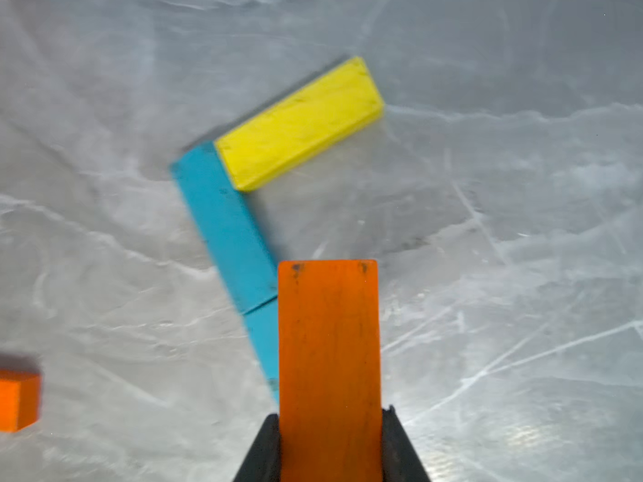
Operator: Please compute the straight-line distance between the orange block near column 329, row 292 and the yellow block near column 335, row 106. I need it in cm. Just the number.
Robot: 11.5
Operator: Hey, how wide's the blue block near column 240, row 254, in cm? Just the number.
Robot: 2.9
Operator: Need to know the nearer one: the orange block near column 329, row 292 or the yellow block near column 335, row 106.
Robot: orange block
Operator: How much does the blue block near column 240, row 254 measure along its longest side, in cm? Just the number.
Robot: 9.0
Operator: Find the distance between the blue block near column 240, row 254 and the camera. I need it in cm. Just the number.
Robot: 16.7
